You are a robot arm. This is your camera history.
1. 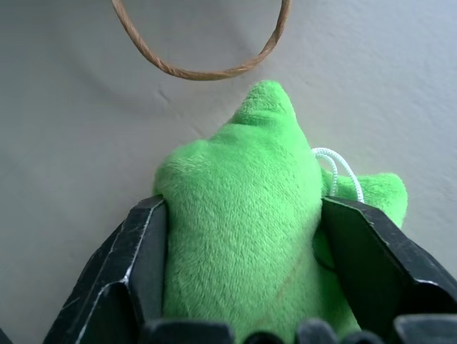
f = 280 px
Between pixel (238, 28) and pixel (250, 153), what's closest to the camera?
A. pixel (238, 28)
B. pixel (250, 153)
B. pixel (250, 153)
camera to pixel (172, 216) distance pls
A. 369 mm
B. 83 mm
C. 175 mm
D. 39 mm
B. 83 mm
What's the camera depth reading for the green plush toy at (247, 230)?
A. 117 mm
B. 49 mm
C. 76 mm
C. 76 mm
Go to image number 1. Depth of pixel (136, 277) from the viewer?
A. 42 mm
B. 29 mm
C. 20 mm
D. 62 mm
D. 62 mm
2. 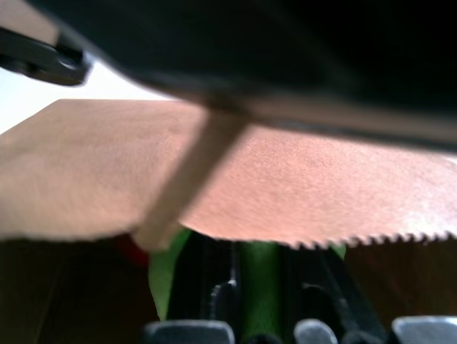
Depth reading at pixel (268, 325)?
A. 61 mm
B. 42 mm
A. 61 mm
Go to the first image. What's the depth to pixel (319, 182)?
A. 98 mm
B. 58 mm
A. 98 mm
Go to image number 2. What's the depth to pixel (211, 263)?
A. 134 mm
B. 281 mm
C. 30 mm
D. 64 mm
D. 64 mm
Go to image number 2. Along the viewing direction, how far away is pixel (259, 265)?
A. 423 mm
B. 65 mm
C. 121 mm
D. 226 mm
B. 65 mm
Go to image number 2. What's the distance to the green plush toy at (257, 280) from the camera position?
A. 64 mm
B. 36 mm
A. 64 mm
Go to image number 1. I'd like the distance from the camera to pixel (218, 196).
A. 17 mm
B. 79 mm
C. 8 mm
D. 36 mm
B. 79 mm
